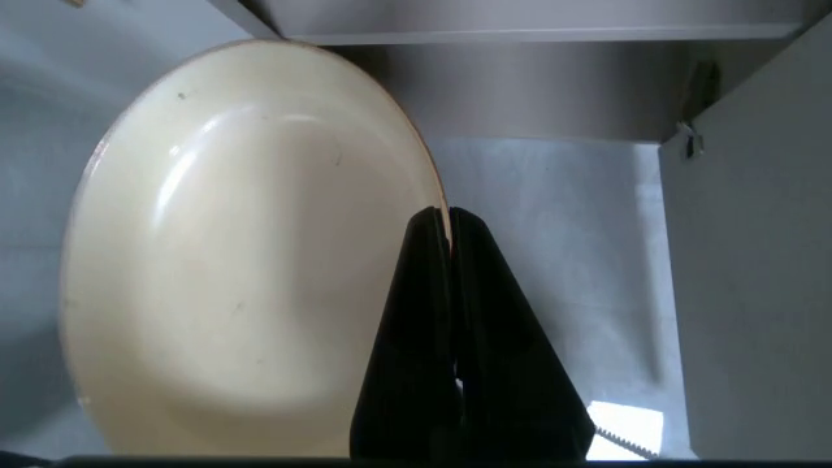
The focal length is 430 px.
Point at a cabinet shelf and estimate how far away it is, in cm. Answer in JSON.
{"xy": [521, 20], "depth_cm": 33.8}
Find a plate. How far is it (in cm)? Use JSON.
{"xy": [247, 234], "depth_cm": 17.2}
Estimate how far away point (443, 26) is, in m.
0.356
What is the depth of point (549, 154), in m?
0.679
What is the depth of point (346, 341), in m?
0.159
